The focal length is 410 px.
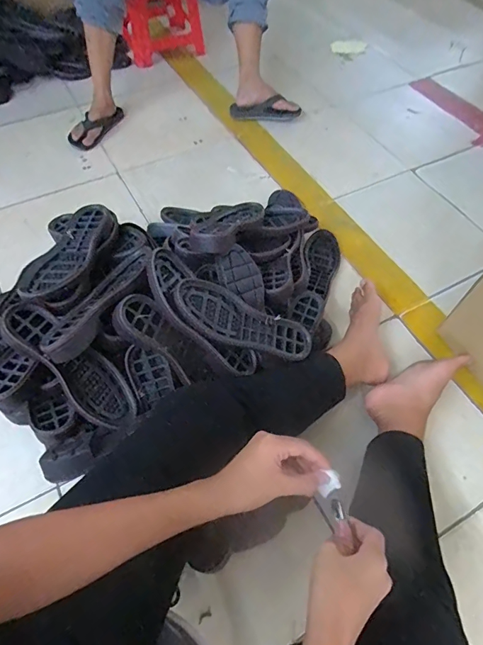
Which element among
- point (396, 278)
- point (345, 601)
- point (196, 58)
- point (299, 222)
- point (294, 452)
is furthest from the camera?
point (196, 58)

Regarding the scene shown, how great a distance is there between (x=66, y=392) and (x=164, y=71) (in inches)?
49.65

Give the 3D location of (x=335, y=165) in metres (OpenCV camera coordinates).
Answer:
(0.286, -0.478, 1.264)

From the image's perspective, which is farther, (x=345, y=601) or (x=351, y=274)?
(x=351, y=274)

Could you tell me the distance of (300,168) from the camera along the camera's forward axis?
4.097 feet

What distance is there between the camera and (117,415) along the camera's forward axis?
2.370 ft

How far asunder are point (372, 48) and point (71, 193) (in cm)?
131.4

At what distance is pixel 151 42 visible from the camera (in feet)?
4.742

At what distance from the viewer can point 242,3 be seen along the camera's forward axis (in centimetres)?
125.6

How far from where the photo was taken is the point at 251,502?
1.472 feet

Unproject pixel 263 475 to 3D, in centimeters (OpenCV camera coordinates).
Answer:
(2.4, 16.7, 45.2)

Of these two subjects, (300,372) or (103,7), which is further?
(103,7)

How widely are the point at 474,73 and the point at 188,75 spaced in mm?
1053

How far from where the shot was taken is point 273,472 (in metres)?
0.455

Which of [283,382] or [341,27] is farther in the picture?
[341,27]

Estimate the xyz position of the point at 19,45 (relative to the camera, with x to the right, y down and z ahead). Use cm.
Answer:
(-73.6, -91.7, 137.5)

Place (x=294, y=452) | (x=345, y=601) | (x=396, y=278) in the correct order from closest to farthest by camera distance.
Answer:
(x=345, y=601)
(x=294, y=452)
(x=396, y=278)

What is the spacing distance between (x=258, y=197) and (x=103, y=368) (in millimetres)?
716

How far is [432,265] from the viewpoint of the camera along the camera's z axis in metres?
1.041

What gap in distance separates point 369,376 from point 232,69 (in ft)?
3.770

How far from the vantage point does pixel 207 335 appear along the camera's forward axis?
71.8 cm

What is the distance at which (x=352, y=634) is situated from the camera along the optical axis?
379 millimetres

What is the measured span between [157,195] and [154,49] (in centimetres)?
66.6
